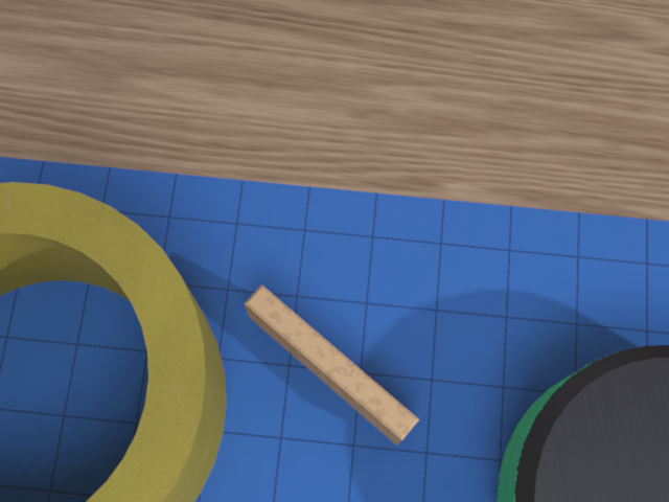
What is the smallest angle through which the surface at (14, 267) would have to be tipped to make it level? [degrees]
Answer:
90
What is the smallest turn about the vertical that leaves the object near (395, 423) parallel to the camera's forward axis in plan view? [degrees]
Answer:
51
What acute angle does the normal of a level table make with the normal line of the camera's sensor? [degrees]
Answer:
17
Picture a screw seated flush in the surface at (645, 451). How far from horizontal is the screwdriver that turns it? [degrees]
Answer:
90
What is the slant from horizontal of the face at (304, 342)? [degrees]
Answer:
1
